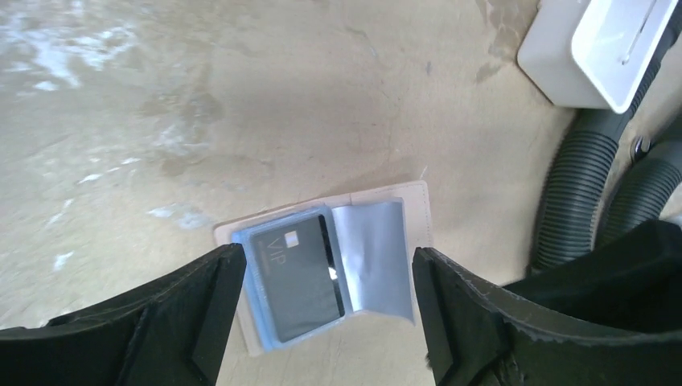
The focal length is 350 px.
For alignment with the black credit card at 294,259, the direction of travel is left.
Moving straight along its axis, the tool tip reaches the level of the black credit card at 294,259 after 54 mm.
